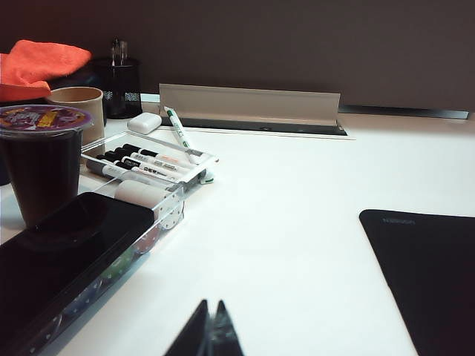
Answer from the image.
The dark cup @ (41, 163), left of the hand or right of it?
Easy: left.
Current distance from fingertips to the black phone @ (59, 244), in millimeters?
I estimate 212 millimeters.
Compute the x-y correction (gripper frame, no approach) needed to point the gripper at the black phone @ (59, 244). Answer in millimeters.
The gripper should go 133 millimeters left and 91 millimeters down.
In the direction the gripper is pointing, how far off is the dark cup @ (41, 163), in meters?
The dark cup @ (41, 163) is 0.212 meters ahead.
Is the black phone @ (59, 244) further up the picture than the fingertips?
Yes.
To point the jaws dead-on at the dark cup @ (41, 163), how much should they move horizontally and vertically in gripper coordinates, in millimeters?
To line the gripper up with the dark cup @ (41, 163) in its own frame, it should move 178 millimeters left and 59 millimeters down.
